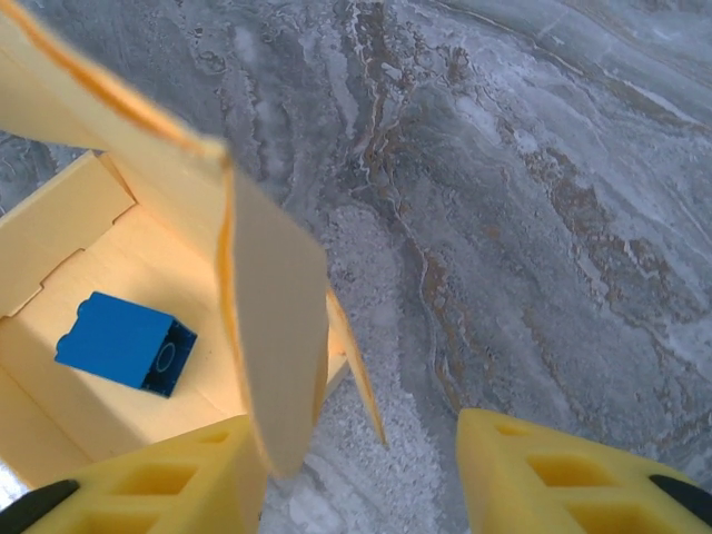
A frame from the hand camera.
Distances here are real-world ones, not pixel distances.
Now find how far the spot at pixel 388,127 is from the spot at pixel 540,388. about 16.5 centimeters
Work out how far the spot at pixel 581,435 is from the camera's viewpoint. about 19.6 centimeters
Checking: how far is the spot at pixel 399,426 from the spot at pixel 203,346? about 10.0 centimeters
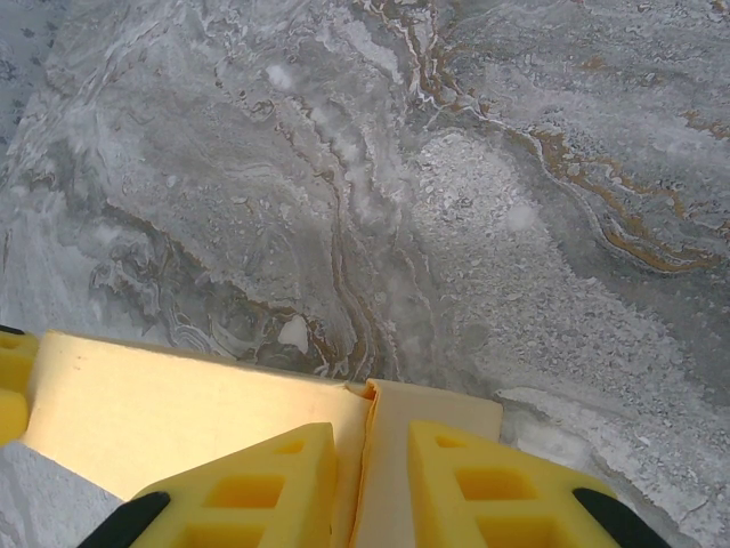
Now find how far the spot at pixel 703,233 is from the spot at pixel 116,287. about 36.1 centimeters
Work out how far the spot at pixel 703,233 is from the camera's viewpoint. about 15.6 centimeters
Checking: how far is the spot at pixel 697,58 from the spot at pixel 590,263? about 9.0 centimeters
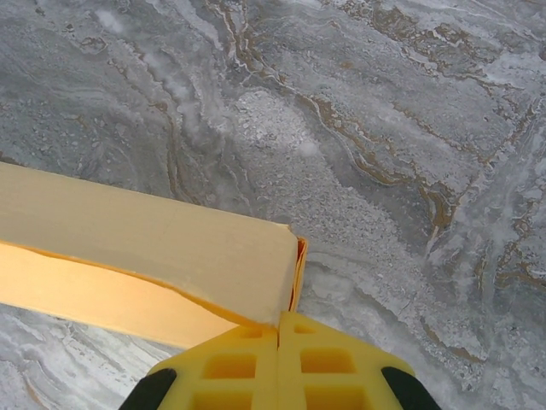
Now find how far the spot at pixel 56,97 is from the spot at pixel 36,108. about 1.7 centimeters
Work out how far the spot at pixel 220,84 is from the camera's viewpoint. about 24.9 centimeters
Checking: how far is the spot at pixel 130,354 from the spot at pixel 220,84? about 19.3 centimeters
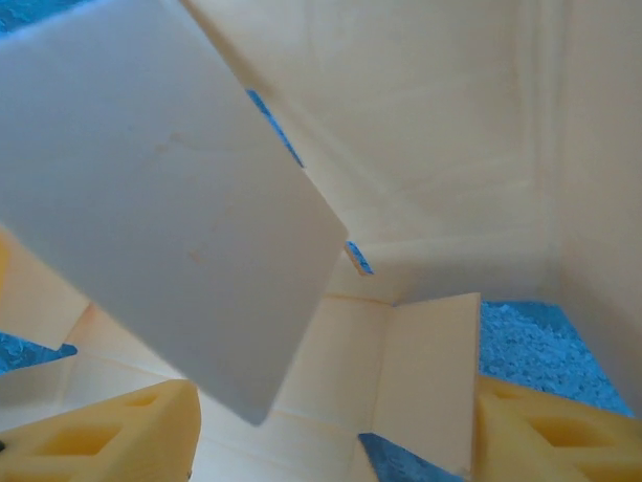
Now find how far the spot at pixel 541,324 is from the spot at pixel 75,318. about 19.5 centimeters
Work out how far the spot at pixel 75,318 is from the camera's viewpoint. about 18.0 centimeters
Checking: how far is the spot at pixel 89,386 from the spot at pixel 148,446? about 12.5 centimeters
